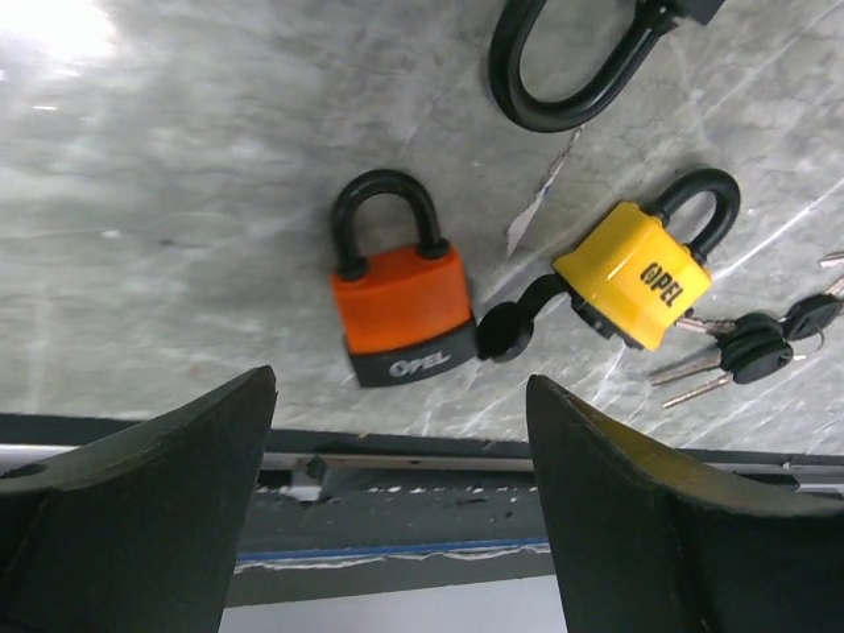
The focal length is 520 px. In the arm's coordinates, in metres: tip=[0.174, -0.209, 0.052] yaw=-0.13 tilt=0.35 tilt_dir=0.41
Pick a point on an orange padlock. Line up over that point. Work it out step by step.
Orange padlock: pixel (402, 297)
Going straight down, the gripper lands at: (381, 330)
Error right in the picture ~ 0.008 m
Error up in the picture ~ 0.010 m
Picture right, in the arm's axes = (cos(yaw), sin(yaw)) = (cos(-0.13), sin(-0.13)) = (0.992, -0.130)
Picture up, in the arm's axes = (-sin(yaw), cos(yaw)) = (0.130, 0.992)
Move = error right * picture right + error up * picture up = 0.008 * (0.992, -0.130) + 0.010 * (0.130, 0.992) = (0.009, 0.009) m
Goal = tip + move = (0.174, -0.209) + (0.009, 0.009) = (0.183, -0.200) m
Distance to move = sqrt(0.009**2 + 0.009**2) = 0.013 m
Lined up before the move (within 0.02 m)? 0.013 < 0.02, so yes
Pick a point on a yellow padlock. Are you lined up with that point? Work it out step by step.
Yellow padlock: pixel (631, 280)
Going straight down, the gripper lands at: (381, 330)
Error right in the picture ~ 0.084 m
Error up in the picture ~ 0.009 m
Picture right, in the arm's axes = (cos(yaw), sin(yaw)) = (cos(-0.13), sin(-0.13)) = (0.992, -0.130)
Picture up, in the arm's axes = (-sin(yaw), cos(yaw)) = (0.130, 0.992)
Move = error right * picture right + error up * picture up = 0.084 * (0.992, -0.130) + 0.009 * (0.130, 0.992) = (0.084, -0.002) m
Goal = tip + move = (0.174, -0.209) + (0.084, -0.002) = (0.258, -0.211) m
Distance to move = sqrt(0.084**2 + (-0.002)**2) = 0.084 m
Lined up (within 0.02 m)? 0.084 >= 0.02, so no
